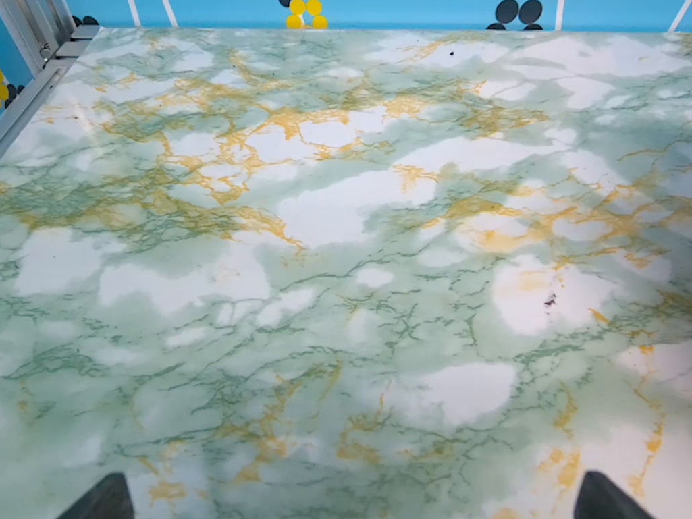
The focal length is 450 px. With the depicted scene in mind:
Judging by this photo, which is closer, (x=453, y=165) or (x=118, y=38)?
(x=453, y=165)

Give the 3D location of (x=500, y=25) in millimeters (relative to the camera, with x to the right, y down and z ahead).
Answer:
(144, -205, 412)

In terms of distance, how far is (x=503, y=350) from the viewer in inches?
7.98

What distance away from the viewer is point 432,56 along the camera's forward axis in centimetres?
35.0

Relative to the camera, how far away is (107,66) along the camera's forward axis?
0.35 m

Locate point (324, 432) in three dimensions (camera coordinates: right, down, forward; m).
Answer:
(-0.008, 0.064, 0.185)

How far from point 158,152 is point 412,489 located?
234 mm

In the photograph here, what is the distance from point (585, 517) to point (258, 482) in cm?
11.8

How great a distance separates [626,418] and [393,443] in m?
0.09

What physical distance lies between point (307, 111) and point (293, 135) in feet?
0.09

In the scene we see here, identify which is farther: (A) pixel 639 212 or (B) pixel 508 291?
(A) pixel 639 212

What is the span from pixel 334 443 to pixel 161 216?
0.500 feet

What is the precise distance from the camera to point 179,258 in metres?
0.24

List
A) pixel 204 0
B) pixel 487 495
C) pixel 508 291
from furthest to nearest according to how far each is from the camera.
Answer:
pixel 204 0 > pixel 508 291 > pixel 487 495

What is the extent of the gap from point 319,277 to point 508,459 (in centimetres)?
11.1

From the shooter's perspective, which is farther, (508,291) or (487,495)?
(508,291)

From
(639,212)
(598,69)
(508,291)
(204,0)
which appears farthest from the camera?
(204,0)

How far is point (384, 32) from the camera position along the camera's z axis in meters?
0.37

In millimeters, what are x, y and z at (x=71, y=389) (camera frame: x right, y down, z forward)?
(-116, 51, 197)

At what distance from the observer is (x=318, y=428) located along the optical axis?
18.6 cm

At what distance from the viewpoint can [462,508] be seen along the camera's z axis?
0.17m

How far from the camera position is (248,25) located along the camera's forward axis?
1.379 ft

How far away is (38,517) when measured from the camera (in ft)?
0.56
